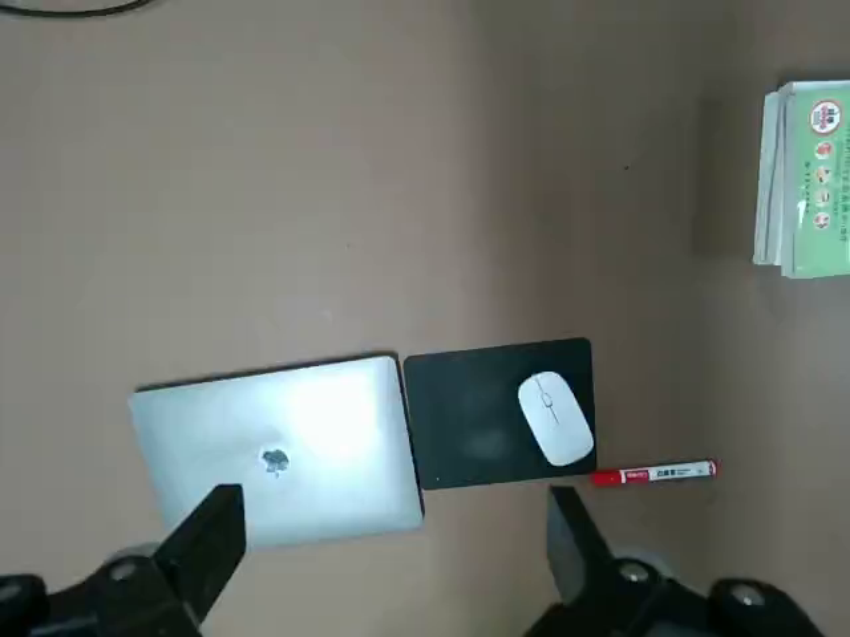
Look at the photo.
Would the left-right distance between the white rounded mouse and the silver-grey laptop start shrinking if the white rounded mouse rolled toward the left of the picture?
Answer:
yes
Which way does the white rounded mouse travel if it's shoved inward, toward the photo's middle, right or left?
Answer:
left
